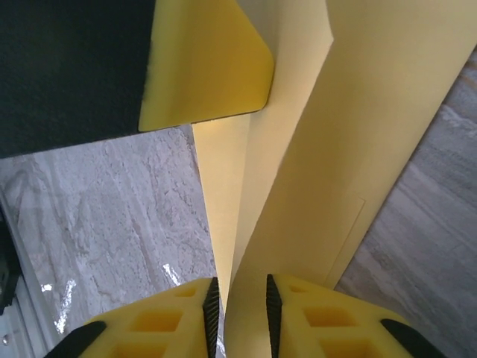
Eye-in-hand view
Is the target, the paper sheet near (396, 57), left or right of where the fingers are?
A) right
B) left

A

Give the depth of the paper sheet near (396, 57) relative to the camera.
A) 4.6 cm
B) 12.4 cm
C) 7.5 cm
D) 2.8 cm

C

